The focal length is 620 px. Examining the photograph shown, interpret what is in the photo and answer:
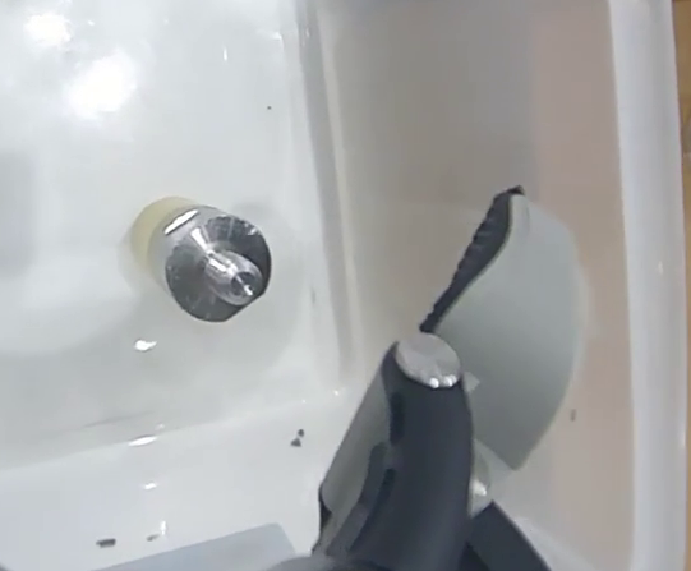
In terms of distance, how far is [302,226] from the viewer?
0.196 metres

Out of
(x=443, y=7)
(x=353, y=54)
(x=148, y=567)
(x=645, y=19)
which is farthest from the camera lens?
(x=148, y=567)

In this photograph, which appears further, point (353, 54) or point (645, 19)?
point (353, 54)

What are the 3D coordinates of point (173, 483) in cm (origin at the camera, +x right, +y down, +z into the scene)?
(-5.4, 6.3, 19.3)

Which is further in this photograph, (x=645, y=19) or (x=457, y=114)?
(x=457, y=114)

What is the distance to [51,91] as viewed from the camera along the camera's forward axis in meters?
0.151

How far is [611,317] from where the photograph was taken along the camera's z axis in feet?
0.399

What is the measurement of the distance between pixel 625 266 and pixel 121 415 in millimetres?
138

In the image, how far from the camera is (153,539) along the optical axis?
0.636ft

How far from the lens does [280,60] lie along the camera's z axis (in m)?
0.181

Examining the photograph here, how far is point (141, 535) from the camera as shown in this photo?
192 mm

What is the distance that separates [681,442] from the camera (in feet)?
0.420

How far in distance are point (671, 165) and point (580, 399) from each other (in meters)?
0.046

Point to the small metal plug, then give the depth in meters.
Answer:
(215, 271), 0.134 meters

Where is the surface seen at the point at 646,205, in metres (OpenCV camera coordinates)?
(0.048, -0.013, 0.114)

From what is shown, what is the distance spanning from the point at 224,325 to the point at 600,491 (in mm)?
104

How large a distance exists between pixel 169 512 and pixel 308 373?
0.062m

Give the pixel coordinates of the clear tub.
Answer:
[623, 216]

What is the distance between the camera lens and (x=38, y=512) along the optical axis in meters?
0.175
